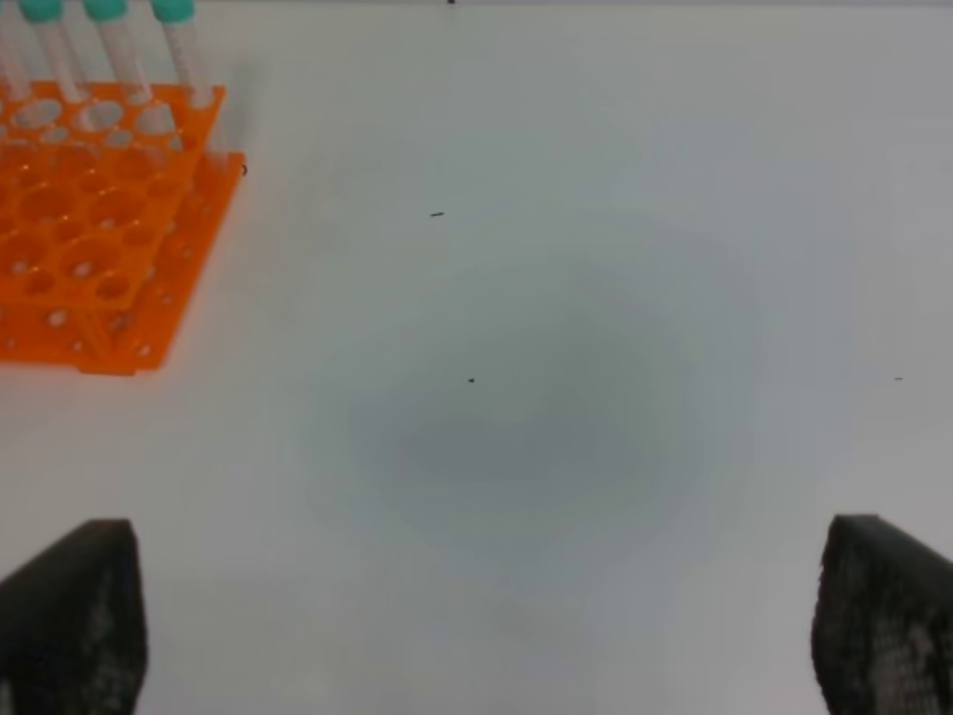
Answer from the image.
claw alignment to the test tube seen at (170, 2) (inches; use signs: + is right and down): (-5, -2)
fingertip plane to the test tube seen at (170, 2) (inches): 16
tool tip to the orange rack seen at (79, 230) (inches): 16
